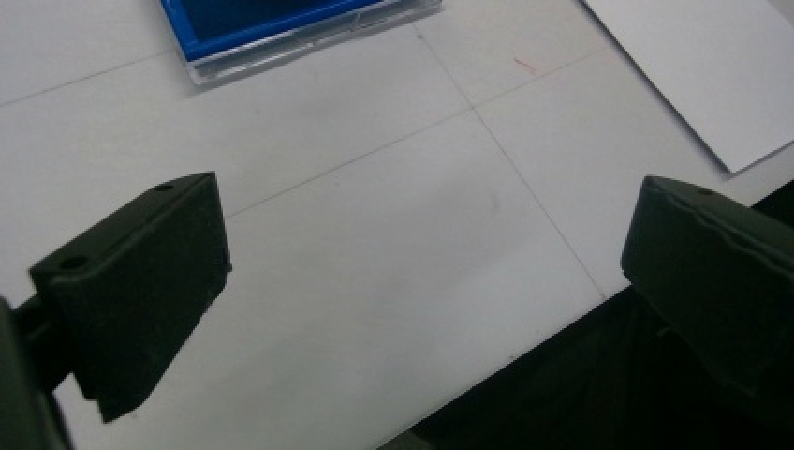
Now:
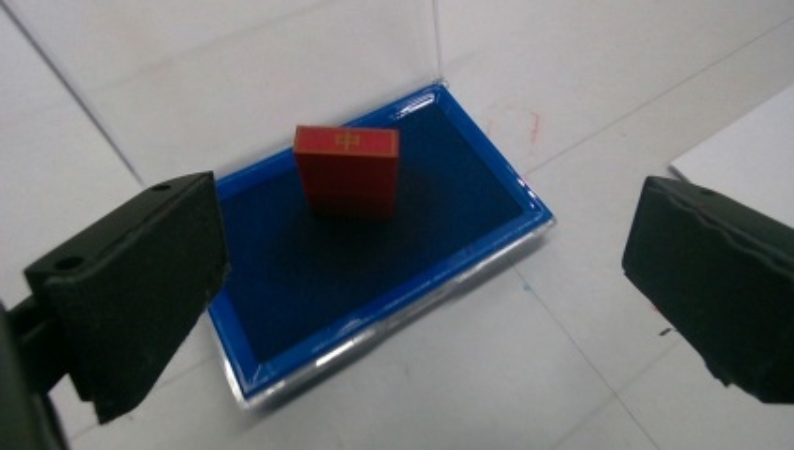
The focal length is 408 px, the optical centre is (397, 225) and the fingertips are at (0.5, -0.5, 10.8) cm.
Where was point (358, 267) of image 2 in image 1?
out of view
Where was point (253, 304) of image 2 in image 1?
[199, 5]
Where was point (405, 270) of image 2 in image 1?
out of view
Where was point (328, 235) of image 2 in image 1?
out of view
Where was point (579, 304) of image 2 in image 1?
[459, 51]
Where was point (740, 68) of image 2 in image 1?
out of view
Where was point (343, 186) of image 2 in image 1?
out of view
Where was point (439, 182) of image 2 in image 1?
out of view
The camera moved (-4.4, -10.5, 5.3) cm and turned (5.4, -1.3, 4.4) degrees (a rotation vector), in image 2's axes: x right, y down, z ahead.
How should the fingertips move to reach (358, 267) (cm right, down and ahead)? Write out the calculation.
Same point in image 1: out of view, so can't triangulate
Depth by eye ~ 15.4 cm
Right of the camera = (x - centre x) * depth / focal length = (358 - 397) * 15.4 / 408 = -1.5 cm
Down from the camera = (y - centre y) * depth / focal length = (267 - 225) * 15.4 / 408 = 1.6 cm
From the fingertips = (right, down, depth) - fingertips = (-1.5, 1.6, 15.4) - (0.5, -0.5, 10.8) = (-2.0, 2.1, 4.6) cm
Between the fingers? no
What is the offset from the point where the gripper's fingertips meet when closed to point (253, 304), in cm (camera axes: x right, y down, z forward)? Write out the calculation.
Same point in image 1: (199, 5)
Lens distortion: small
With the camera's turn undone = (199, 5) rotated by (-5.4, 1.3, -4.4) degrees = (204, 69)
Parallax in y = 69 - 304 = -235 px
Pixels from centre = 69 - 225 = -156 px
Depth = (focal length * move down - pixels from centre * move ahead) / parallax = (408 * (-10.5) - (-156) * 5.3) / (-235) = (-4284 - (-826.8)) / (-235) = -3457.2 / (-235) = 14.7 cm
Right of the camera = (x - centre x) * depth / focal length = (253 - 397) * 14.7 / 408 = -5.2 cm
Down from the camera = (y - centre y) * depth / focal length = (304 - 225) * 14.7 / 408 = 2.8 cm
From the fingertips = (right, down, depth) - fingertips = (-5.2, 2.8, 14.7) - (0.5, -0.5, 10.8) = (-5.7, 3.3, 3.9) cm
Between the fingers? no
